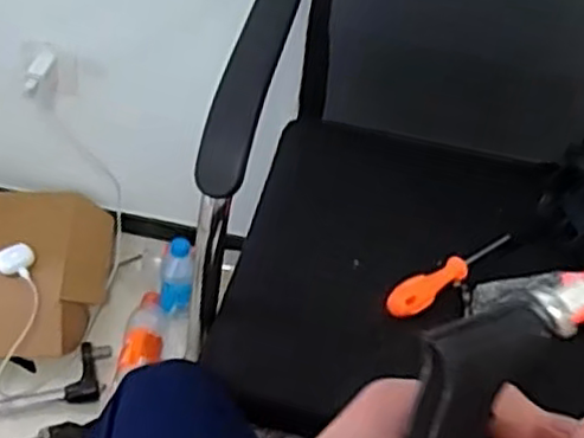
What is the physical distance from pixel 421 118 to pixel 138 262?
0.60 m

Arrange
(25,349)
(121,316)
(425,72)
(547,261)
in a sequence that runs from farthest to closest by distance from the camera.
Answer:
1. (121,316)
2. (25,349)
3. (425,72)
4. (547,261)

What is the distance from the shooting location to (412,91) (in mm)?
1025

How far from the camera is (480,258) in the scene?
866 millimetres

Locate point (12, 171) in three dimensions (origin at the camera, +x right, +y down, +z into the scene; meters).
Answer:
(-0.587, -0.101, 1.648)

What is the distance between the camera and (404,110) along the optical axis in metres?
1.04

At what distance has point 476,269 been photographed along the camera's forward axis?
852mm

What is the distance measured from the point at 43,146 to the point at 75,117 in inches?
15.38

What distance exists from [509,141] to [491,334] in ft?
2.85

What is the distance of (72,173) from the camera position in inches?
66.08

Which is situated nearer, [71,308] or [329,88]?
[329,88]

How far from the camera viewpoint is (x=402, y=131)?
3.445 ft

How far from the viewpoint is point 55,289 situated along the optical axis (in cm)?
123.3

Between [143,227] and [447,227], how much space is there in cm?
64.1

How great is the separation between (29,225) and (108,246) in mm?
132

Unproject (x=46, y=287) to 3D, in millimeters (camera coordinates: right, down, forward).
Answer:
(-386, 107, 1235)

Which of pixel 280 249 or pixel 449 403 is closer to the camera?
pixel 449 403

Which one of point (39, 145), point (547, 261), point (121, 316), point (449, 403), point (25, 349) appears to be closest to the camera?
point (449, 403)

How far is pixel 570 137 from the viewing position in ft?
3.33

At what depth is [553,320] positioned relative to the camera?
21.5cm

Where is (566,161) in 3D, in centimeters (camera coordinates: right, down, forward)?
(33.6, -7.0, 97.5)

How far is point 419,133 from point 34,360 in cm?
67.7

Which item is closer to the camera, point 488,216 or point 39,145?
point 488,216
